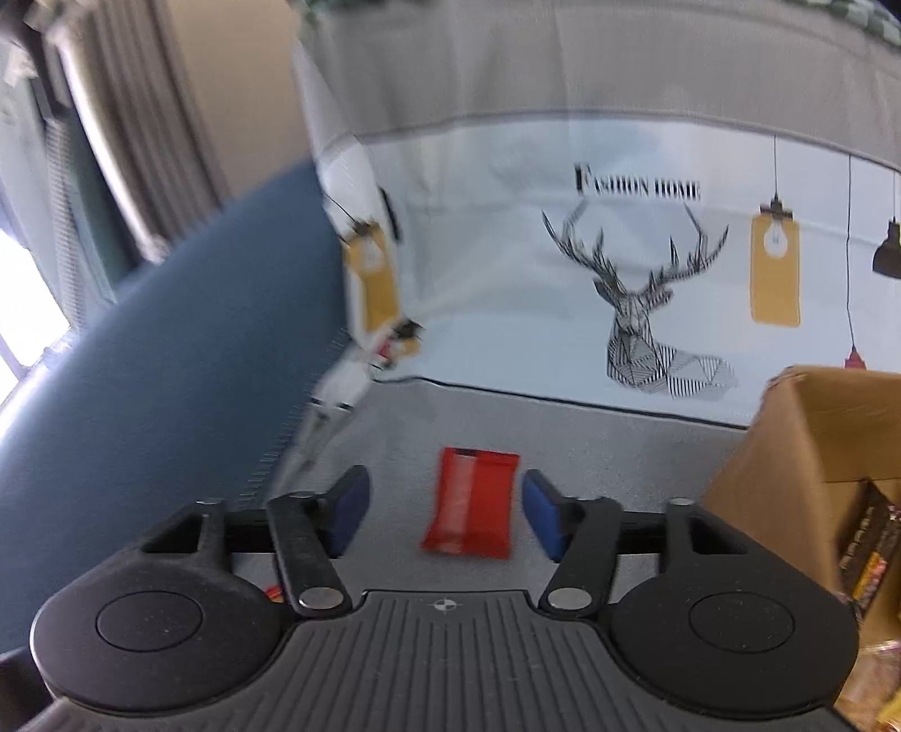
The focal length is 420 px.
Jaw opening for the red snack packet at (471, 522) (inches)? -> 2.0 inches.
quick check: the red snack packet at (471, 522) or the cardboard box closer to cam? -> The cardboard box.
